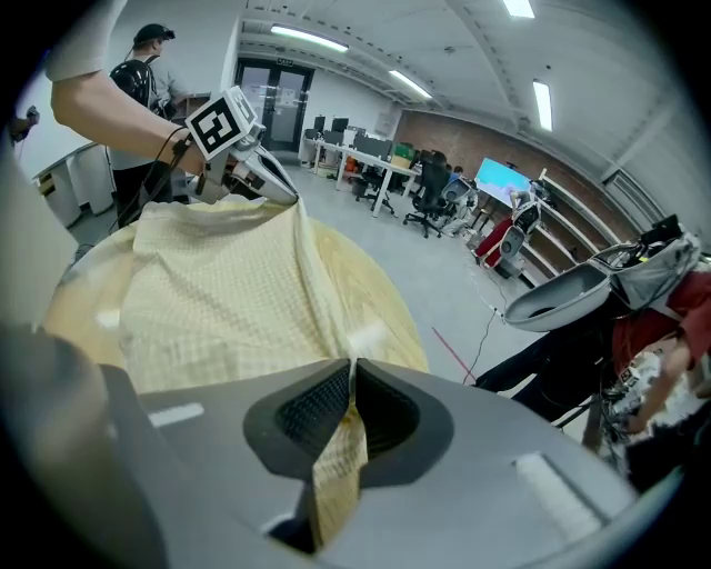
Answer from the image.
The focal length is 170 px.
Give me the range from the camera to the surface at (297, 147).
3.91 meters
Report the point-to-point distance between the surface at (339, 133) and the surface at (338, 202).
1.43 meters
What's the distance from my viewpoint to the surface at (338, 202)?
2.46 meters
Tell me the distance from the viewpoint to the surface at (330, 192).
2.74 meters
